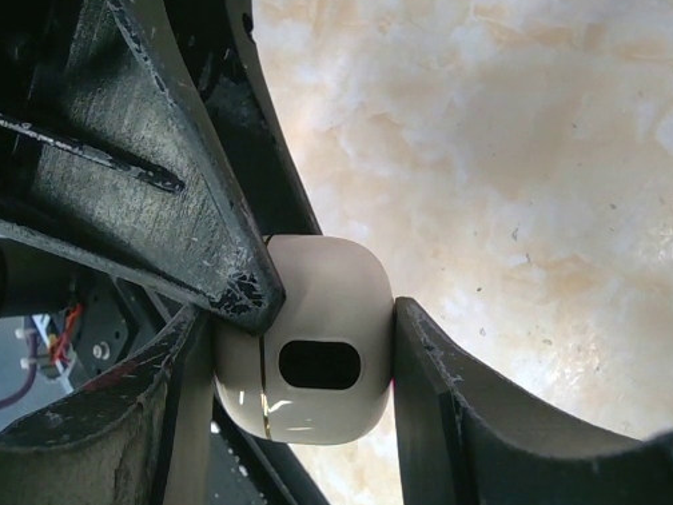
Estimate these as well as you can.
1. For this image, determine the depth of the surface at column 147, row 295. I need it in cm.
42.1 cm, roughly.
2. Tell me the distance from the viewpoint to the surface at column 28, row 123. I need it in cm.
The surface at column 28, row 123 sits about 12.7 cm away.
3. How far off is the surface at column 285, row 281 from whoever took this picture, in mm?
Close to 131 mm.
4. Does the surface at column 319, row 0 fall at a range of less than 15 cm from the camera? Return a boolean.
False
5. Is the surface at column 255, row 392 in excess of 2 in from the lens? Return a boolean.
True
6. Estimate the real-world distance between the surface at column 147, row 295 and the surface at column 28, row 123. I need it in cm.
About 30.9 cm apart.
